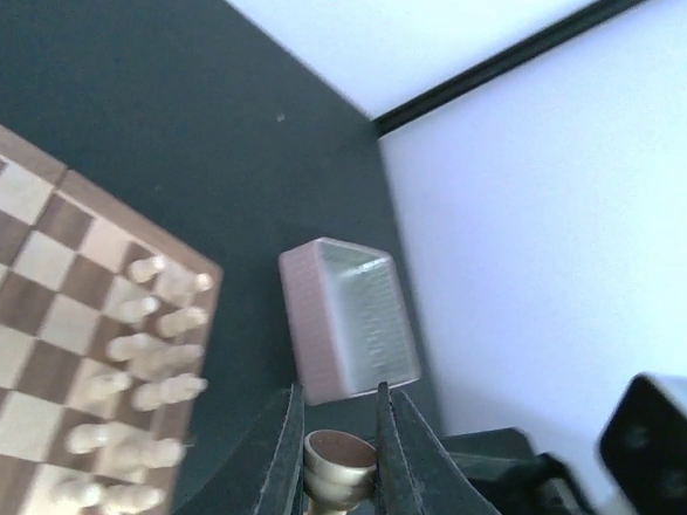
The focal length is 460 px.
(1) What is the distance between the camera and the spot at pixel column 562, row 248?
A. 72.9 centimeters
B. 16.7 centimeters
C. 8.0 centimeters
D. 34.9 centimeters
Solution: A.
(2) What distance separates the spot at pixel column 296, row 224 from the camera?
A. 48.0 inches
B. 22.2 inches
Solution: B.
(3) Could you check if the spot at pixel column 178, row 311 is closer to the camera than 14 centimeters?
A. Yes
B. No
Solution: B.
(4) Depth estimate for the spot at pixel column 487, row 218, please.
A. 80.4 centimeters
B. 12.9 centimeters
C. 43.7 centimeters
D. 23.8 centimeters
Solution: A.
